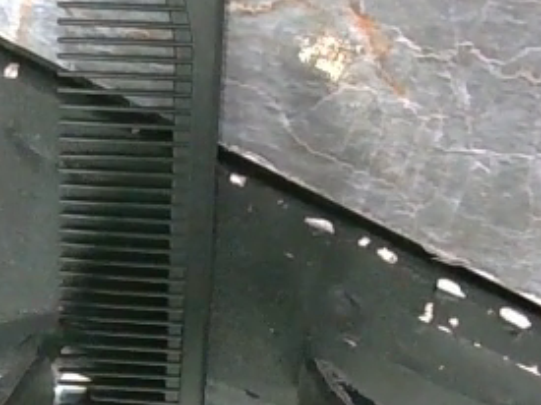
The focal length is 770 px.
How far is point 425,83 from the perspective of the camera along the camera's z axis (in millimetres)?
142

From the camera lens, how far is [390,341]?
0.154 metres

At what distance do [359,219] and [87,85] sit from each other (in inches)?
2.19

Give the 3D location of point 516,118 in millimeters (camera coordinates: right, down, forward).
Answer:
(44, -15, 146)

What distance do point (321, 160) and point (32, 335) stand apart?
0.211 feet

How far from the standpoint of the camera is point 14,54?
0.132 m

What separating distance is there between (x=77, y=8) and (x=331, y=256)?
0.064 meters

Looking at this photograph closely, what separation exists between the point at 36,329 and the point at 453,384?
0.276ft

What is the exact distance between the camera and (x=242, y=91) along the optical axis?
0.139m

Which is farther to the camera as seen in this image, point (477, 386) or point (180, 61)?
point (477, 386)

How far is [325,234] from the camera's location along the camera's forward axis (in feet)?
0.480

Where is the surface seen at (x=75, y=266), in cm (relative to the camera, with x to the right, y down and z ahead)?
(-3.7, 1.2, 14.2)

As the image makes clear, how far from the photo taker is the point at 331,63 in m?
0.139

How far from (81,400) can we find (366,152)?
73 mm

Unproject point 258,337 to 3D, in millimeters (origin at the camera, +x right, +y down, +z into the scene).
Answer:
(-3, 27, 150)

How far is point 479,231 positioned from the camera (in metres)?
0.151

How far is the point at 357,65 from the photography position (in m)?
0.140

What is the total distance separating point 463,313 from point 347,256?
2.7 centimetres

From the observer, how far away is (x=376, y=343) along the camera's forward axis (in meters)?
0.153
